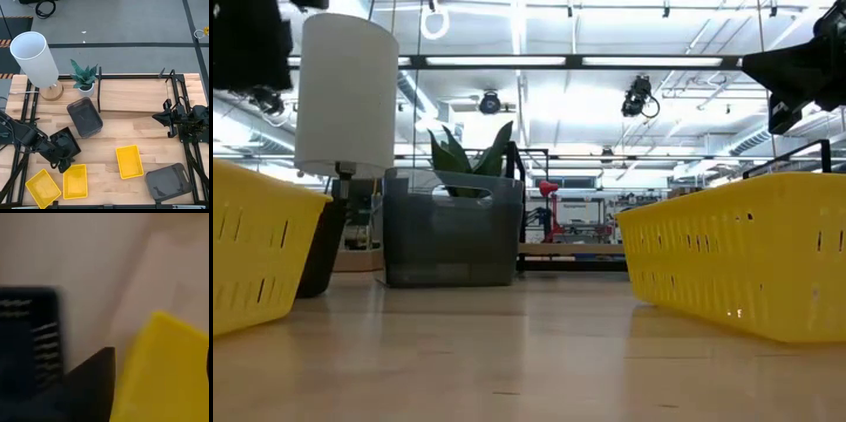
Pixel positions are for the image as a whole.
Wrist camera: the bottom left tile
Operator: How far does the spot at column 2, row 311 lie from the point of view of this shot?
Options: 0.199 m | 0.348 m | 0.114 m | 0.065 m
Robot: 0.199 m
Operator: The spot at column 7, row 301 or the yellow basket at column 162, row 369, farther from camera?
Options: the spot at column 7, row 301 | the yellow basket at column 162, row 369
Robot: the yellow basket at column 162, row 369
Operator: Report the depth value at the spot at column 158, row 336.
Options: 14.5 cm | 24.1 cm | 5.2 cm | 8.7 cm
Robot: 24.1 cm
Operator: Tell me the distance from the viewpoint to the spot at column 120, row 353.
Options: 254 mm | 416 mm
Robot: 254 mm
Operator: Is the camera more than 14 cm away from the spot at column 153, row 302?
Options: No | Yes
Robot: Yes
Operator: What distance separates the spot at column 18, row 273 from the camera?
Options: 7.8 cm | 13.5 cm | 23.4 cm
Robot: 23.4 cm
